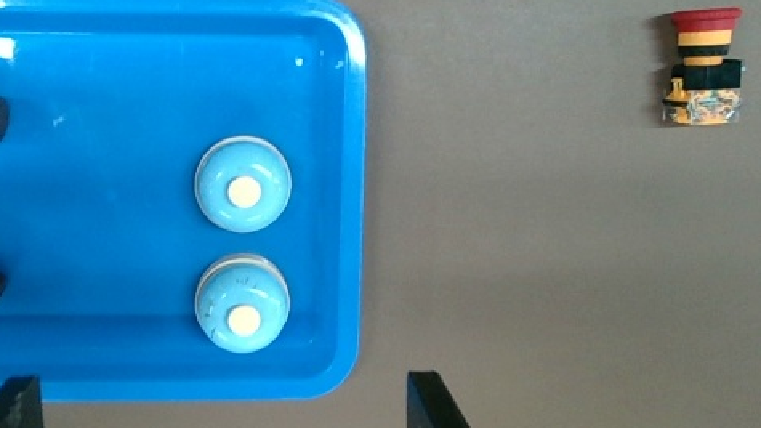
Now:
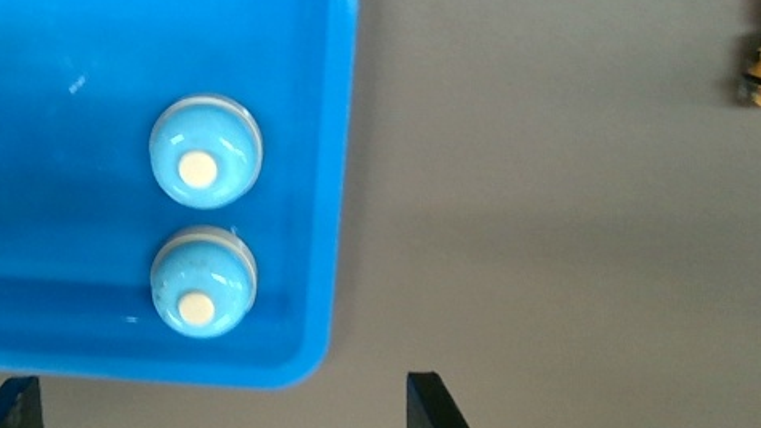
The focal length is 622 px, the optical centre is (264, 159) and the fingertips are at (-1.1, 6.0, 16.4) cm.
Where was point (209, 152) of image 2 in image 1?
[253, 177]
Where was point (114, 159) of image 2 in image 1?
[161, 196]
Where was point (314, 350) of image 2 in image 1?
[345, 360]
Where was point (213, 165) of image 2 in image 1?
[258, 188]
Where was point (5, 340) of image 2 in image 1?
[53, 371]
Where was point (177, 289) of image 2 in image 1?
[226, 304]
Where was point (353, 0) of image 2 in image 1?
[362, 48]
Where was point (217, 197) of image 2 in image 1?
[258, 220]
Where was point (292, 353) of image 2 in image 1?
[324, 364]
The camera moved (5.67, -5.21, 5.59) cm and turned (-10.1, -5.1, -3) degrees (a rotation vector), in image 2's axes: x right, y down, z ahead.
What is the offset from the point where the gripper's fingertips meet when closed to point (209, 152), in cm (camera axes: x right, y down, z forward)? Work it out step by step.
Match in image 1: (253, 177)
Lens distortion: small
Without the rotation = (253, 177) rotated by (10.1, 5.1, 3) degrees = (311, 67)
Shift in x = 311 - 209 = 102 px
Pixels from centre = 311 - 264 = 47 px
Depth = (focal length * move right - pixels from centre * move ahead) / shift = (622 * 5.67 - 47 * 5.59) / 102 = (3526.74 - 262.73) / 102 = 3264.01 / 102 = 32.0 cm
Right of the camera = (x - centre x) * depth / focal length = (209 - 264) * 32.0 / 622 = -2.8 cm
Down from the camera = (y - centre y) * depth / focal length = (152 - 159) * 32.0 / 622 = -0.4 cm
From the fingertips = (right, down, depth) - fingertips = (-2.8, -0.4, 32.0) - (-1.1, 6.0, 16.4) = (-1.7, -6.4, 15.6) cm
Between the fingers? no
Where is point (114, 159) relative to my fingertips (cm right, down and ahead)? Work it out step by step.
Match in image 1: (161, 196)
Lens distortion: small
Without the rotation = (161, 196) rotated by (10.1, 5.1, 3) degrees = (218, 82)
Shift in x = 218 - 114 = 104 px
Pixels from centre = 218 - 264 = -46 px
Depth = (focal length * move right - pixels from centre * move ahead) / shift = (622 * 5.67 - (-46) * 5.59) / 104 = (3526.74 - (-257.14)) / 104 = 3783.88 / 104 = 36.4 cm
Right of the camera = (x - centre x) * depth / focal length = (114 - 264) * 36.4 / 622 = -8.8 cm
Down from the camera = (y - centre y) * depth / focal length = (159 - 159) * 36.4 / 622 = 0.0 cm
From the fingertips = (right, down, depth) - fingertips = (-8.8, 0.0, 36.4) - (-1.1, 6.0, 16.4) = (-7.7, -6.0, 20.0) cm
Between the fingers? no
